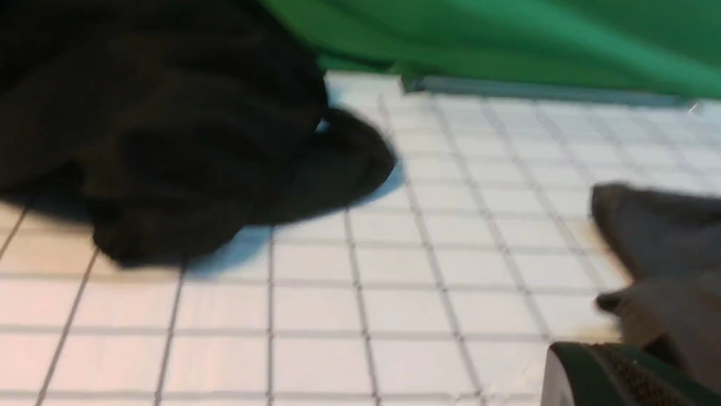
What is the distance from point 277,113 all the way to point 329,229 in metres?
0.08

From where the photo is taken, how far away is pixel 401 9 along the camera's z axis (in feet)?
1.98

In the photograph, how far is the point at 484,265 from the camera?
15.34 inches

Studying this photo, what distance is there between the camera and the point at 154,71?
0.36 m

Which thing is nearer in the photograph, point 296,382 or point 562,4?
point 296,382

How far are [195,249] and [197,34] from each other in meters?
0.12

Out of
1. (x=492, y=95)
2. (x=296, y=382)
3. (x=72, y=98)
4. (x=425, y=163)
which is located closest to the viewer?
(x=296, y=382)

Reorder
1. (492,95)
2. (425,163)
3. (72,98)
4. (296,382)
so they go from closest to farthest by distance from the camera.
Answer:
(296,382) → (72,98) → (425,163) → (492,95)

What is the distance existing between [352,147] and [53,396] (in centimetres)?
25.7

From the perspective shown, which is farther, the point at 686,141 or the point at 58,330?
the point at 686,141

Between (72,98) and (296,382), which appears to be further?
(72,98)

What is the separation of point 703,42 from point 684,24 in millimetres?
30

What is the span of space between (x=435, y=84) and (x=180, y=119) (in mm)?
327

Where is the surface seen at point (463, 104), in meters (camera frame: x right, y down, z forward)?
(0.094, -0.089, 0.593)

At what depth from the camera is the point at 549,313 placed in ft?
1.18

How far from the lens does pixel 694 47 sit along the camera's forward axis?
0.65 metres

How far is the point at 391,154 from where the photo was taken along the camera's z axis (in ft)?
1.52

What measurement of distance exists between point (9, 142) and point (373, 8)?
347 mm

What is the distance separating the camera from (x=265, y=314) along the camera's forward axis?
1.092 feet

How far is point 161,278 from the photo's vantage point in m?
0.35

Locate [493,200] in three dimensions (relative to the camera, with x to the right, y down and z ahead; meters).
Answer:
(0.093, -0.002, 0.456)

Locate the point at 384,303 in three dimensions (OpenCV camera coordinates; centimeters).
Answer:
(1.3, 5.5, 35.0)

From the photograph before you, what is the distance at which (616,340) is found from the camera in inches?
13.57
